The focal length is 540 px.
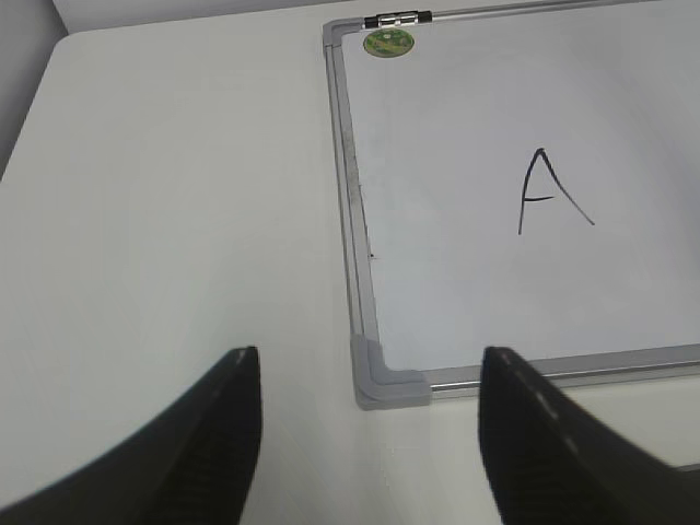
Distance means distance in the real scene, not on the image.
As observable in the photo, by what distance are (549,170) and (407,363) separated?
8.72 inches

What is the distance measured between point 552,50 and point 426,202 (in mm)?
255

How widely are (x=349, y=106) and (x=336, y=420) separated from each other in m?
0.313

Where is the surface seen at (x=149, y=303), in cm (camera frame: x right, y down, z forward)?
(-15.1, 4.4, 40.7)

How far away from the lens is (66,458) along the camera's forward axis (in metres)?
0.339

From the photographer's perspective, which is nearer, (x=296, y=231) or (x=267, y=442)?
(x=267, y=442)

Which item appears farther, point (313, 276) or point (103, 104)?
point (103, 104)

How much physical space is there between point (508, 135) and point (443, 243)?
141 millimetres

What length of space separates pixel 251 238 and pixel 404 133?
0.177 metres

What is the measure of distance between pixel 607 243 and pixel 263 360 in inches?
10.77

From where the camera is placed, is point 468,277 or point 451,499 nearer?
point 451,499

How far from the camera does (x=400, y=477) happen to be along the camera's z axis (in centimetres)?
32.2

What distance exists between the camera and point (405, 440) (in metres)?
0.335

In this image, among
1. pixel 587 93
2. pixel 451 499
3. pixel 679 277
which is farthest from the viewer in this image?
pixel 587 93

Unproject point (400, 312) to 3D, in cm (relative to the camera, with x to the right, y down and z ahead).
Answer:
(3.7, 4.9, 38.9)

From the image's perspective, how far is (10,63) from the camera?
58.0cm

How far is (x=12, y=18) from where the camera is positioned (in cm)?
59.1

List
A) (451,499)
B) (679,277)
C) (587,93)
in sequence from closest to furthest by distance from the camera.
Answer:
(451,499), (679,277), (587,93)

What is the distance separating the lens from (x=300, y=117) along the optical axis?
20.91 inches

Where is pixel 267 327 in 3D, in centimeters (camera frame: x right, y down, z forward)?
(-6.0, 6.0, 38.9)

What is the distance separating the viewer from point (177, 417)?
0.088 meters

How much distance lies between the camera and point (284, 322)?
15.40 inches

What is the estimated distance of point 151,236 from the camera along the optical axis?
1.467 feet
